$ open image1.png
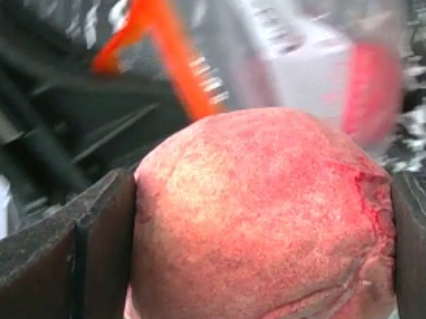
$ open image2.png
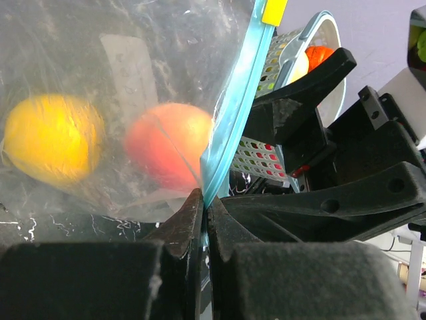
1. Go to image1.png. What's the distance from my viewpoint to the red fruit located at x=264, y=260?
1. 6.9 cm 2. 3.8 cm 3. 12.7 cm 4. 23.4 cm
3. 12.7 cm
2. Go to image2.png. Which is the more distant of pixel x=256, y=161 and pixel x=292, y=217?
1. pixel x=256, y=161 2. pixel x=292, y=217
1. pixel x=256, y=161
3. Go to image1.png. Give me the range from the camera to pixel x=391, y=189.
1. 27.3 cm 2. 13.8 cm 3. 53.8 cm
2. 13.8 cm
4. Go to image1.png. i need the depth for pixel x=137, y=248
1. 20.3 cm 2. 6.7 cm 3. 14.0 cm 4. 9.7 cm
3. 14.0 cm
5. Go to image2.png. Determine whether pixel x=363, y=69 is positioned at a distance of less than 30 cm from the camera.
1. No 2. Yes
1. No
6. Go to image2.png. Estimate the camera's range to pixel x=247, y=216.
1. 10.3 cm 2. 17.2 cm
2. 17.2 cm
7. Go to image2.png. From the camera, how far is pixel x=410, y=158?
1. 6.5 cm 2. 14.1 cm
2. 14.1 cm
